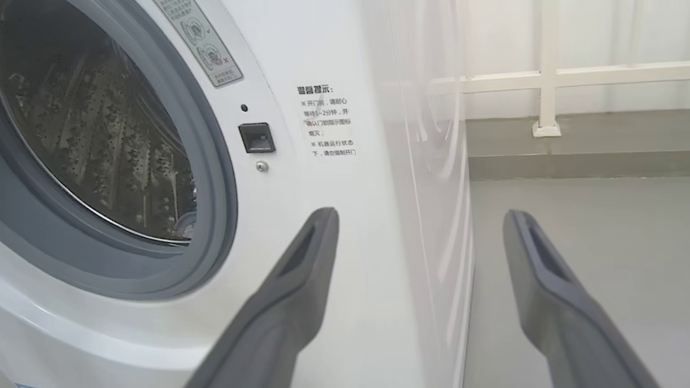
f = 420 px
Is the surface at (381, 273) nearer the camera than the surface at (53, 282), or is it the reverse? surface at (381, 273)
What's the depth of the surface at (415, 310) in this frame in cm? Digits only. 31
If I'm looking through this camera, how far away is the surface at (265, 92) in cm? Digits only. 27
